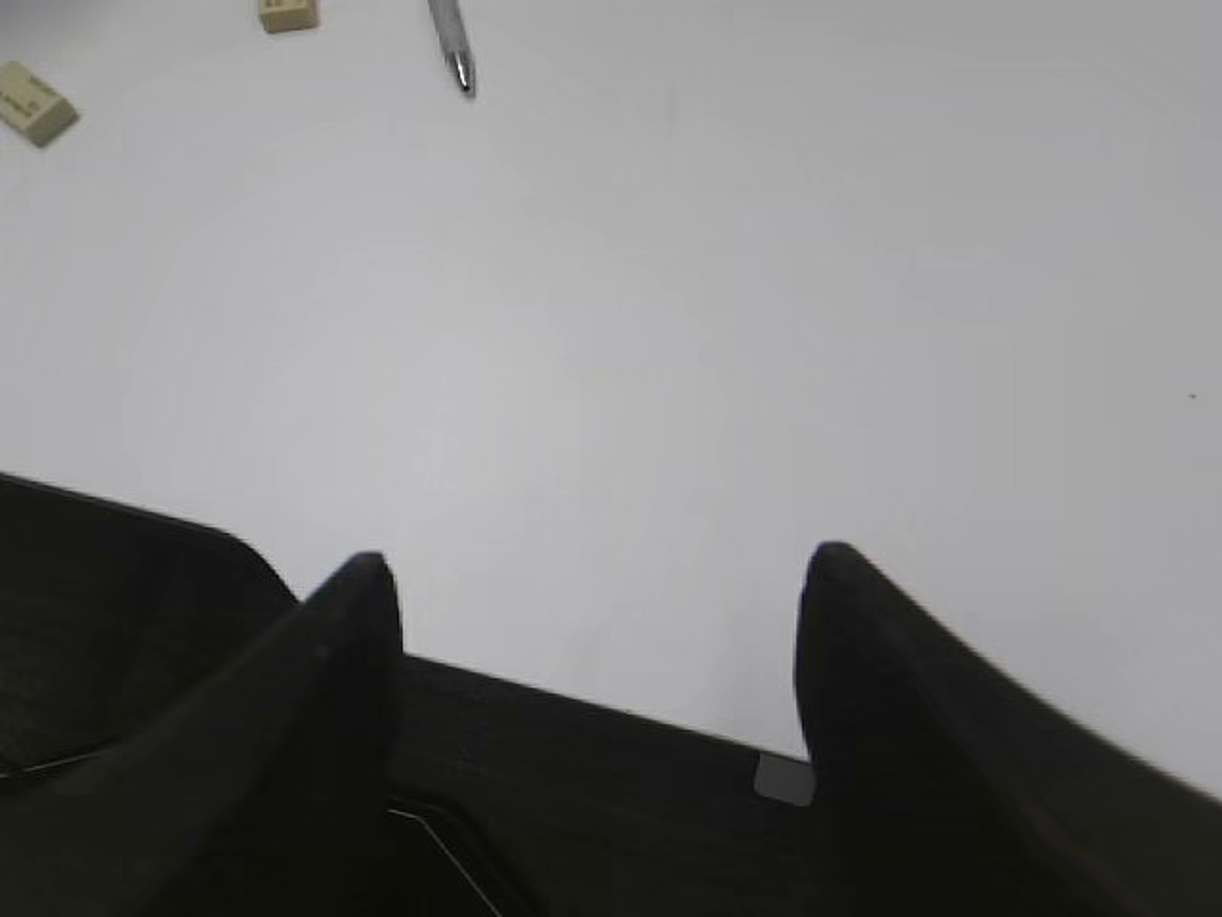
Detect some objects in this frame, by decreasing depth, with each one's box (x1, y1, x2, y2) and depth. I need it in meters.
- gray pen: [430, 0, 475, 97], 0.385 m
- small wooden block: [0, 61, 78, 147], 0.369 m

